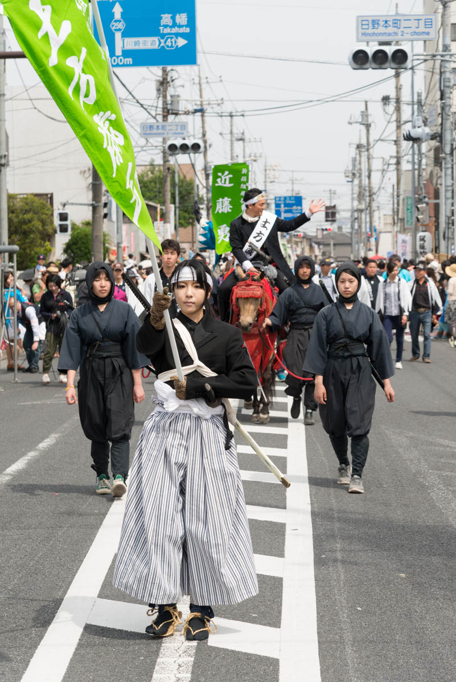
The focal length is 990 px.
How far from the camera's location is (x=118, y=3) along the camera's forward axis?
17.4 meters

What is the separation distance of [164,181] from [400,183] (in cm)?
2162

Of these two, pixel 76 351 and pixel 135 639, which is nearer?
pixel 135 639

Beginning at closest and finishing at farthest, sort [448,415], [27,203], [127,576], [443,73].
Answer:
[127,576] → [448,415] → [443,73] → [27,203]

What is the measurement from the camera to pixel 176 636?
4.89 m

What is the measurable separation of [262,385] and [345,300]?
3982mm

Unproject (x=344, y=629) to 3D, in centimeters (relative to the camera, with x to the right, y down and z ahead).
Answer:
(58, 145, 495)

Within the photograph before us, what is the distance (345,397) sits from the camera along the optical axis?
325 inches

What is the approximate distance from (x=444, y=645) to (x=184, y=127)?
79.7ft

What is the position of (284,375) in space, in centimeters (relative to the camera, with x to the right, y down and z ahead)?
(94, 59, 1658)

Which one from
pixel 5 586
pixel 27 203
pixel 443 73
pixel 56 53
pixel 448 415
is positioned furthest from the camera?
pixel 27 203

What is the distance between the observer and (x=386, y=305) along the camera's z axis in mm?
18656

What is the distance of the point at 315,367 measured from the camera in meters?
8.27

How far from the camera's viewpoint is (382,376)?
26.8 feet

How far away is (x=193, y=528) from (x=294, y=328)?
7.31 meters

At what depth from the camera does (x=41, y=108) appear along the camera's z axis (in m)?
79.3

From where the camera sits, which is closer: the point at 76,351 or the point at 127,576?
the point at 127,576

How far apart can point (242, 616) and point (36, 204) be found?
5431 centimetres

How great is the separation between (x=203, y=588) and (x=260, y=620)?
1.80ft

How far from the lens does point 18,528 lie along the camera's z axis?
23.0 ft

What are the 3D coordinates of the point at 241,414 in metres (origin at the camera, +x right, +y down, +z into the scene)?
(0.17, 0.94, 12.63)

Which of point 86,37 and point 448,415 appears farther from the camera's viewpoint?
point 448,415

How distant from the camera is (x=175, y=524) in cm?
470
